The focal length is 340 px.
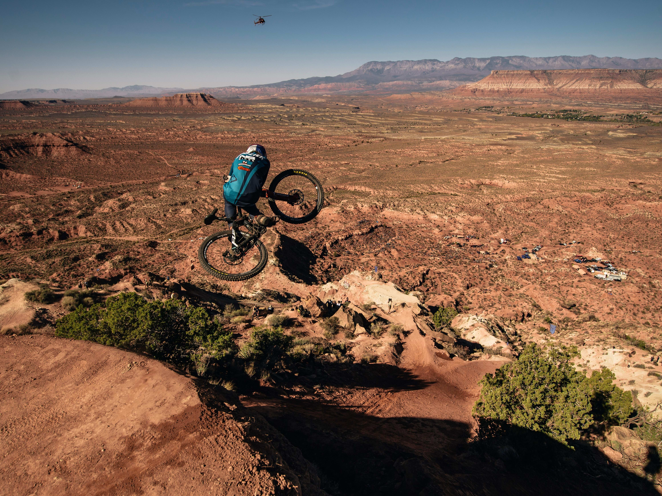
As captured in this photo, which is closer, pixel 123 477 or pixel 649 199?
pixel 123 477

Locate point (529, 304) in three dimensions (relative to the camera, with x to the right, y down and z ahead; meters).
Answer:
(15.61, 4.43, 27.60)

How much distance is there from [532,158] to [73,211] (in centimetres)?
8296

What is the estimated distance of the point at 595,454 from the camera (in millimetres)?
13647

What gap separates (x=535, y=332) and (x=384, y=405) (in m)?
15.4

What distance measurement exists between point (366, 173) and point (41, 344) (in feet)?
192

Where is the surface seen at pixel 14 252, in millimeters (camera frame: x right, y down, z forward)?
(-31000, 490, 31872)

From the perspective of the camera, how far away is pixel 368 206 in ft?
152

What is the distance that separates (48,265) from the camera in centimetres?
2851

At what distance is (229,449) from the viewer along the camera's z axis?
21.6ft

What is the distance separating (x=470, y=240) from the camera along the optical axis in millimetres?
39306

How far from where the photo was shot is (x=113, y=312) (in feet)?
41.7

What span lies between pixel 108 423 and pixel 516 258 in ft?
118

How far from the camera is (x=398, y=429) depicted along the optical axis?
13.0 metres

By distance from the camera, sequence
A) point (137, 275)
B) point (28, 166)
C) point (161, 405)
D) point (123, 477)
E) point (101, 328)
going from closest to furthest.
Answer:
point (123, 477)
point (161, 405)
point (101, 328)
point (137, 275)
point (28, 166)

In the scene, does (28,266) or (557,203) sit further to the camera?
(557,203)

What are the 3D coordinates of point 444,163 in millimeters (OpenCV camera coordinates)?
(23474, -17548, 71672)

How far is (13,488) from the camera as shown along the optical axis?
597 cm

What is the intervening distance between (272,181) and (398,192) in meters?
46.4

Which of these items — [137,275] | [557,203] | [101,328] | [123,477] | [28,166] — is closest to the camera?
[123,477]

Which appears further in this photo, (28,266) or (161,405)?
(28,266)

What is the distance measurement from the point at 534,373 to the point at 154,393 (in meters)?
13.6

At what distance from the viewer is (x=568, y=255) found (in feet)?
114
